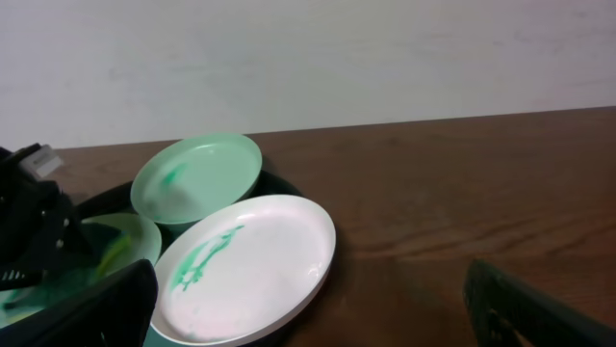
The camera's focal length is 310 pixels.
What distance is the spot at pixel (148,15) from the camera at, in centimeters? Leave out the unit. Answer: 51.0
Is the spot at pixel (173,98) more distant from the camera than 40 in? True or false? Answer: False.
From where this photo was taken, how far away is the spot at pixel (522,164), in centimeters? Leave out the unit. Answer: 41.2
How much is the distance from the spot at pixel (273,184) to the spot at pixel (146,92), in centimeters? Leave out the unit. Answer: 34.8
